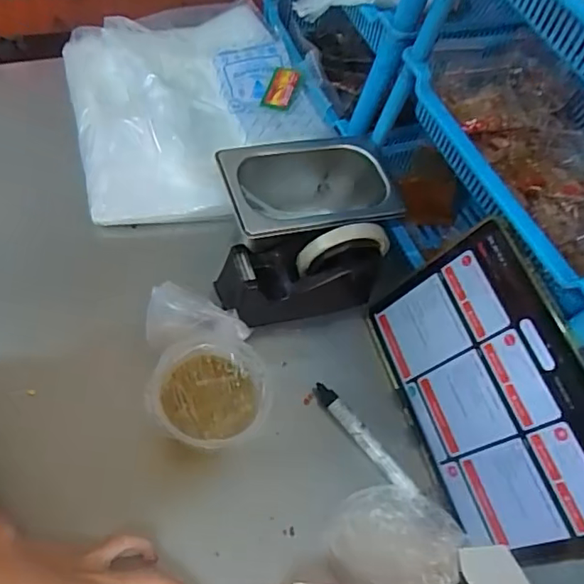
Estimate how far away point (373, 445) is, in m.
0.48
